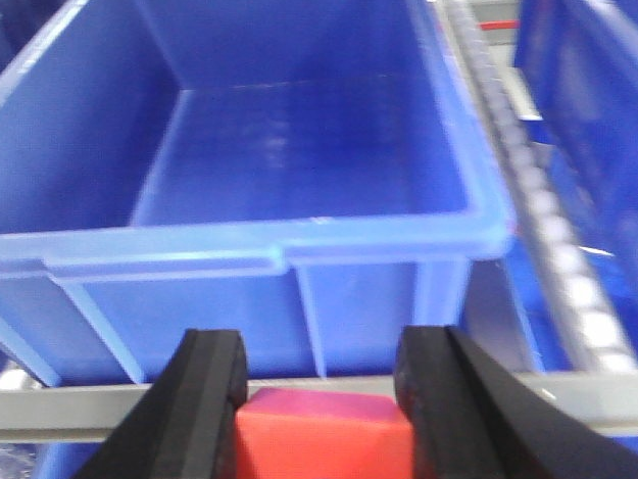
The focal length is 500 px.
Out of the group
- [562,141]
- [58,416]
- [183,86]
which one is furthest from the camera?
[183,86]

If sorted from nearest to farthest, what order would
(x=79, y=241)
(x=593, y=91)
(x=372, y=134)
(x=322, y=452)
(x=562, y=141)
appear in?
(x=322, y=452), (x=79, y=241), (x=593, y=91), (x=562, y=141), (x=372, y=134)

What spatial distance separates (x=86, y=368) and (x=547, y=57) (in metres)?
0.54

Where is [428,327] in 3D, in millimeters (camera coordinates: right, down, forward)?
(24, 20, 113)

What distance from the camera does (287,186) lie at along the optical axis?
54.4 centimetres

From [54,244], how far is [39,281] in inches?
1.59

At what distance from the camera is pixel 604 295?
16.70 inches

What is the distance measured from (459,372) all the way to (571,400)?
327 mm

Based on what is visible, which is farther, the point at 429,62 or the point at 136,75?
the point at 136,75

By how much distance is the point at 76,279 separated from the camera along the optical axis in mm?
269

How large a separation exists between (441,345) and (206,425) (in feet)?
0.16

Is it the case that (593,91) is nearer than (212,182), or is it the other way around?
(593,91)

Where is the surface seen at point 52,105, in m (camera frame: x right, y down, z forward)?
(-0.229, -0.116, 0.436)

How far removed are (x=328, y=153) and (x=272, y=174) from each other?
2.73 inches

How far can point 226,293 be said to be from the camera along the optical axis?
301mm

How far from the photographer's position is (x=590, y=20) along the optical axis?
0.43 m

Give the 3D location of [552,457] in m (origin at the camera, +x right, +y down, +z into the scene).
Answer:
(0.030, 0.028, 0.066)

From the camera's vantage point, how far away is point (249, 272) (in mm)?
260

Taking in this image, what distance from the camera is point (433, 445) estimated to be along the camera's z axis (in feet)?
0.26

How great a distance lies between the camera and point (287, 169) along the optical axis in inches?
22.19

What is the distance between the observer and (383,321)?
32.4 centimetres

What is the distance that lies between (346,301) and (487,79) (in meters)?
0.50

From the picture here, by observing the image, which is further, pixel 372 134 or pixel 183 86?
pixel 183 86
